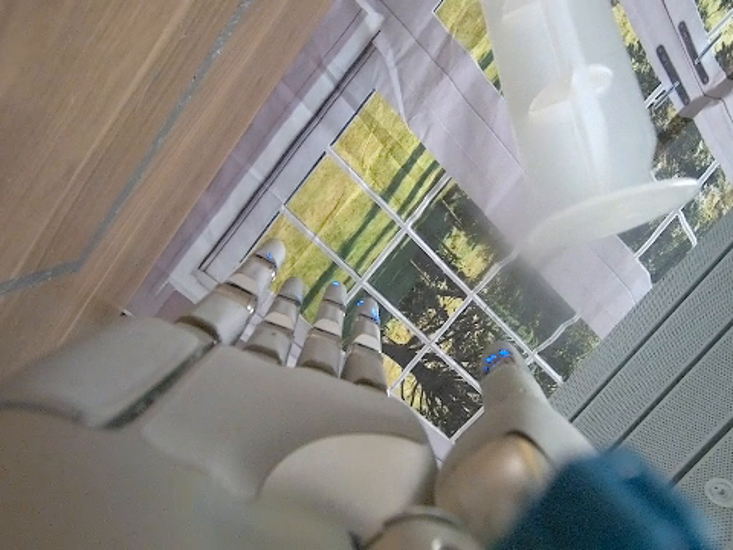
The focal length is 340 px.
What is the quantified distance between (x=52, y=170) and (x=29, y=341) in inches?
10.13

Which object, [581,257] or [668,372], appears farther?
[668,372]

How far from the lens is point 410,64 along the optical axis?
59.9 centimetres

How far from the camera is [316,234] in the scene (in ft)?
2.107

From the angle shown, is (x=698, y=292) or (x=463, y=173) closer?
(x=463, y=173)

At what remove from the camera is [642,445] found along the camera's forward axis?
122.2cm

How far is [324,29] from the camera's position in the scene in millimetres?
581

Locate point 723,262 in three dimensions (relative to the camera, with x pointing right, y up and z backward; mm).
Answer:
(1457, 47, -1385)

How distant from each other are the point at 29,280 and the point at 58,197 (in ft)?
0.319

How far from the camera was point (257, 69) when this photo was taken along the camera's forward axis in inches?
18.58

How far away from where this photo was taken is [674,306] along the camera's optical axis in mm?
1426

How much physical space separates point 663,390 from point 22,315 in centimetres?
178.3

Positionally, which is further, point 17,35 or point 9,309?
point 9,309

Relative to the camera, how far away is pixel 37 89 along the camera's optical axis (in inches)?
8.15

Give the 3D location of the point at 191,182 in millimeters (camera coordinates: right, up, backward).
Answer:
(-267, 130, -530)

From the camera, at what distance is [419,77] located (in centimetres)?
60.3

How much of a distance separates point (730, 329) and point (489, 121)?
4.375 ft

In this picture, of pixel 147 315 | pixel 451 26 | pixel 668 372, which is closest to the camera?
pixel 451 26

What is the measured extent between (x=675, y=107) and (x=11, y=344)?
107.9cm

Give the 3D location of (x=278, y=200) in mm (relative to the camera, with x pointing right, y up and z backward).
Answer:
(-159, 123, -626)

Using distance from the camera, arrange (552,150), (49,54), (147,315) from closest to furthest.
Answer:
(552,150)
(49,54)
(147,315)

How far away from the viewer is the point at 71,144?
25.8 cm

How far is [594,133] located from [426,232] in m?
0.543
